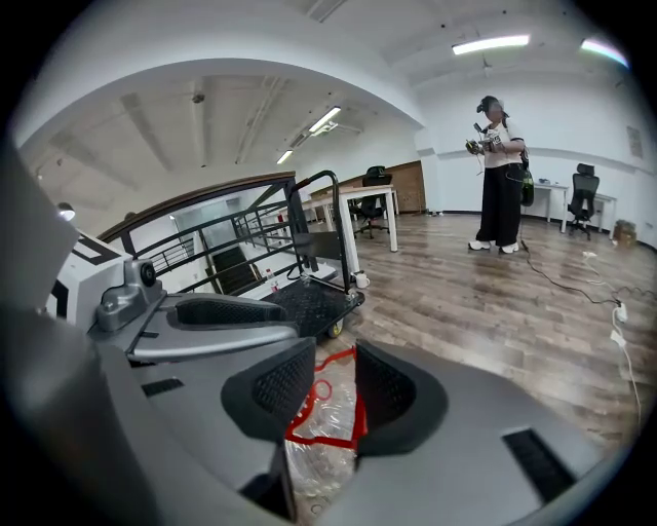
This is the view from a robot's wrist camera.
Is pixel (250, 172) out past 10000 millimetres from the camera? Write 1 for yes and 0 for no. 0
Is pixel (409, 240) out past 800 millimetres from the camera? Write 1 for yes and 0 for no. 1
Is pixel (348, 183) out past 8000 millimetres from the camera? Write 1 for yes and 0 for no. 0
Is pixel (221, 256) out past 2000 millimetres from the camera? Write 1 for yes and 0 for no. 1
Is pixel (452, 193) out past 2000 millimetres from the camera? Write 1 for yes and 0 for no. 1
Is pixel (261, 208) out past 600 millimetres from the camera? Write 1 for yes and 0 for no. 1
